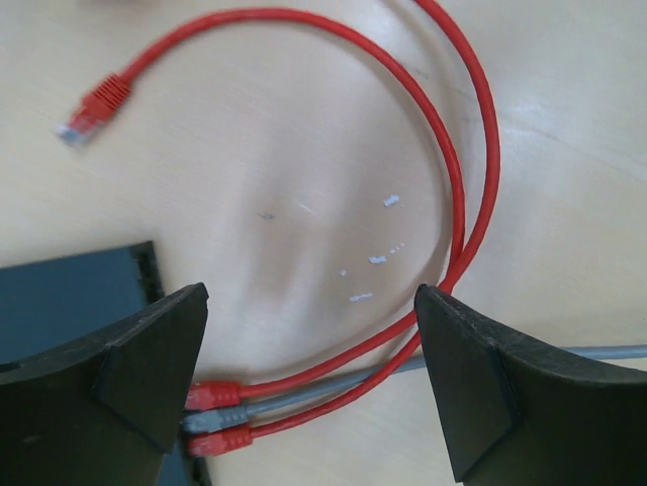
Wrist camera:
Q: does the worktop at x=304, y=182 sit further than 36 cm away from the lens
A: no
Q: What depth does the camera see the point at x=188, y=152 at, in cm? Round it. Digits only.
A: 21
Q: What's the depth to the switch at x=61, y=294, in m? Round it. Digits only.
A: 0.20
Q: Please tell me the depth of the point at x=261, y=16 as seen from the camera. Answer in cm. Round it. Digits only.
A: 20
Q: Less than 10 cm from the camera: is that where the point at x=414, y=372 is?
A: no
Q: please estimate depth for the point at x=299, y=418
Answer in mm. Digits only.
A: 221
